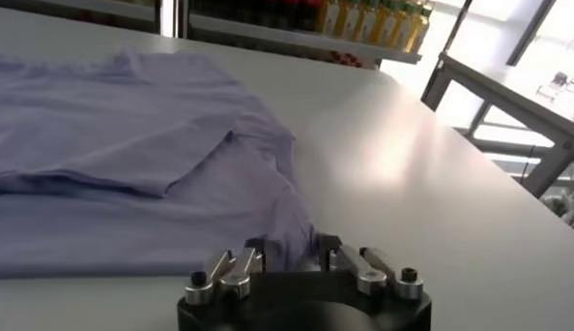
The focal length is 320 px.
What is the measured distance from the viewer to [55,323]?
0.161 meters

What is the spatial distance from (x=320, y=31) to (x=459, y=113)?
5.381 ft

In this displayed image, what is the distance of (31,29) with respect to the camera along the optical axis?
1.516 feet

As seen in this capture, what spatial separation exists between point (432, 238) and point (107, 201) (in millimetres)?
269

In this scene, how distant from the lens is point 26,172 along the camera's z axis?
0.720ft

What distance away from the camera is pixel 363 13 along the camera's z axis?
113.6 cm

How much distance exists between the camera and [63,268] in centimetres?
18.4

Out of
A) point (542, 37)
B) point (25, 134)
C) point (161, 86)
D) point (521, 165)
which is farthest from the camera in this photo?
point (521, 165)

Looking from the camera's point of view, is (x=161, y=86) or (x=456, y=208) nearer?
(x=456, y=208)

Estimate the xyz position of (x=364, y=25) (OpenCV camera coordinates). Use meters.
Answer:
(0.284, -0.509, 1.162)

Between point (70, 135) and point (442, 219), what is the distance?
1.167 ft

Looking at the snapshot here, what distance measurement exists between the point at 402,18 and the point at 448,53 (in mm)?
215

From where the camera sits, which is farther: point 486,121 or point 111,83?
point 486,121

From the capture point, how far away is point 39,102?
12.18 inches

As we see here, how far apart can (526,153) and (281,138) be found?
2.892 meters

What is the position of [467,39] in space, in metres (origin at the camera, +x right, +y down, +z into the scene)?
(1.124, -0.786, 1.980)

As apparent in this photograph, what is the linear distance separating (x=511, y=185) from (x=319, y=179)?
26.5 cm

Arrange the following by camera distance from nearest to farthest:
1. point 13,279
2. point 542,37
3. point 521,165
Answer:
point 13,279, point 542,37, point 521,165

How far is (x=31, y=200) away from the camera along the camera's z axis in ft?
0.707

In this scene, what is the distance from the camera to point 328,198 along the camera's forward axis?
295mm

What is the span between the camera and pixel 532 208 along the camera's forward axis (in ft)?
1.188

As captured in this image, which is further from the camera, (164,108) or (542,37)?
(542,37)

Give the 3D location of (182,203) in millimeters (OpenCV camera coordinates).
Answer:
(-81, 29, 243)
